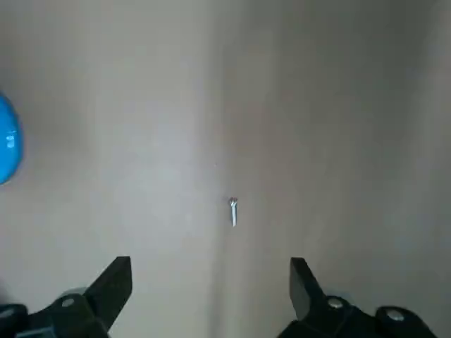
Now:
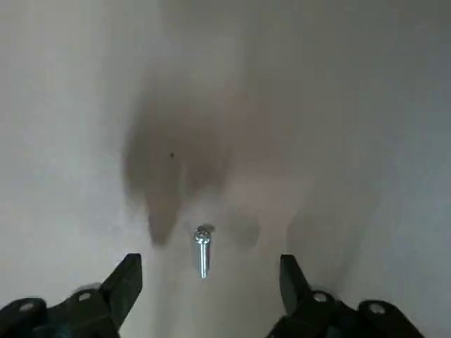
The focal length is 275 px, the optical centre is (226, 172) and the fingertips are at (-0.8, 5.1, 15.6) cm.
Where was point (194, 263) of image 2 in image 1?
[228, 218]
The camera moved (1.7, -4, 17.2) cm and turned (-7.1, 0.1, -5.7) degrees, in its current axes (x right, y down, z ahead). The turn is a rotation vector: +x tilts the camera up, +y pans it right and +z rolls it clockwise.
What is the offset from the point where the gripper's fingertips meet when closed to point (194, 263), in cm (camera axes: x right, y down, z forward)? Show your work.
Match in image 1: (228, 218)
Lens distortion: small
Corrected for the turn = (228, 218) rotated by (7.1, -0.1, 5.7) degrees = (225, 184)
Shift in y = 184 - 263 = -79 px
Pixels from centre = 184 - 172 = 12 px
Depth = (focal length * move down - pixels from centre * move ahead) / shift = (275 * (-4) - 12 * 17.2) / (-79) = (-1100 - 206.4) / (-79) = -1306.4 / (-79) = 16.5 cm
Right of the camera = (x - centre x) * depth / focal length = (194 - 226) * 16.5 / 275 = -1.9 cm
Down from the camera = (y - centre y) * depth / focal length = (263 - 172) * 16.5 / 275 = 5.5 cm
Offset = (right, down, depth) - fingertips = (-1.9, 5.5, 16.5) - (-0.8, 5.1, 15.6) = (-1.1, 0.4, 0.9) cm
Would closing now pinch that exact spot? maybe
